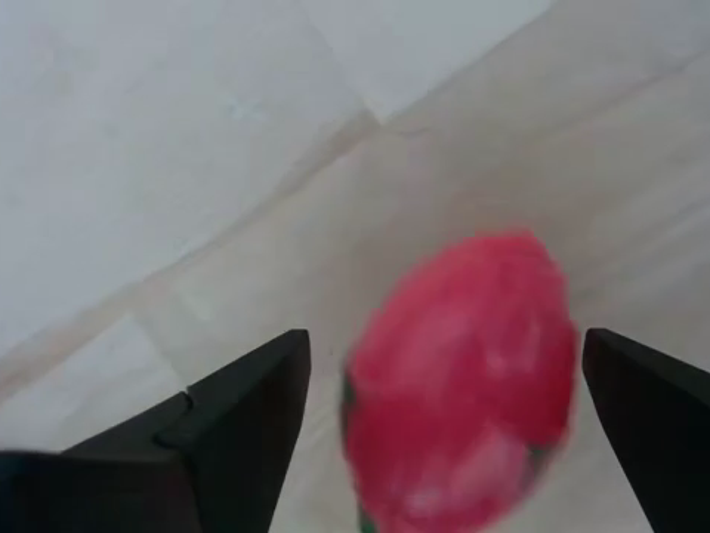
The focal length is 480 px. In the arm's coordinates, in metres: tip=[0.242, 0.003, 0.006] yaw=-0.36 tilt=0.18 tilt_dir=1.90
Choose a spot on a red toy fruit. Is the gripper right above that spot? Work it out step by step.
Red toy fruit: at (460, 369)
Where the gripper would land: (452, 354)
Gap right in the image ≈ 0.002 m
Gap up in the image ≈ 0.004 m
Image right, in the arm's axes = (cos(yaw), sin(yaw)) = (cos(-0.36), sin(-0.36)) = (0.936, -0.352)
Image up, in the arm's axes = (-sin(yaw), cos(yaw)) = (0.352, 0.936)
Move = gap right * image right + gap up * image up = 0.002 * (0.936, -0.352) + 0.004 * (0.352, 0.936) = (0.003, 0.003) m
Target = tip + move = (0.242, 0.003) + (0.003, 0.003) = (0.245, 0.006) m
Distance to move = sqrt(0.003^2 + 0.003^2) = 0.004 m
Lined up (within 0.02 m)? 0.004 < 0.02, so yes
